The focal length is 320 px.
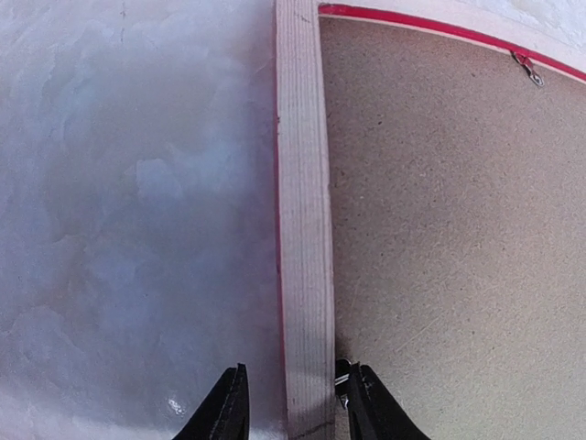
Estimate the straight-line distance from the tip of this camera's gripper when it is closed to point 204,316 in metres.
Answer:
0.038

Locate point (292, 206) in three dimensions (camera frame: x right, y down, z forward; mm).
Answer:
(0, -4, 100)

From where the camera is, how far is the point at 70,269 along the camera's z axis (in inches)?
3.95

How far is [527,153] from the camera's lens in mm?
120

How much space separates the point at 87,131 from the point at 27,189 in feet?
0.118

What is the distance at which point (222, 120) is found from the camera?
0.110m

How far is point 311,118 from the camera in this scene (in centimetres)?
10.3

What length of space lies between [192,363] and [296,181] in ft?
0.239

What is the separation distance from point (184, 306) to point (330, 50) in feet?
0.360

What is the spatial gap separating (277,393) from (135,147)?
10.3 cm

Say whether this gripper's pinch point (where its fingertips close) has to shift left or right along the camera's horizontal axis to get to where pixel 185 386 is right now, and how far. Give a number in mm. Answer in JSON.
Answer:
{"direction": "left", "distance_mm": 41}

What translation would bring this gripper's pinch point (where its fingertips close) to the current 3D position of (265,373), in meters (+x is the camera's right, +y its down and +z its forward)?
(-0.011, 0.004, 0.012)

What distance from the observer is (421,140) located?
0.114 metres

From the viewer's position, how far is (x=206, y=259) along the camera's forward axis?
107 mm

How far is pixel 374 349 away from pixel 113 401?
10.2 cm

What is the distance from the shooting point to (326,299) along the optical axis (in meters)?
0.099

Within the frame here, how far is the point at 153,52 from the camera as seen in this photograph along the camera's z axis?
10.9 cm

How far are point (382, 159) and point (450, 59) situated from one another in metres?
0.063

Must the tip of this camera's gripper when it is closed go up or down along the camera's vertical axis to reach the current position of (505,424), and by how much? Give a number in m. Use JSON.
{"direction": "down", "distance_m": 0.046}

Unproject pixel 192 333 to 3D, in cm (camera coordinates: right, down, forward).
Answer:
(-3.5, 3.9, 10.5)

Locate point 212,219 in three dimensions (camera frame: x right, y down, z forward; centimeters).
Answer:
(-2.7, 0.0, 10.8)

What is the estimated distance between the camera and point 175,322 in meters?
0.104
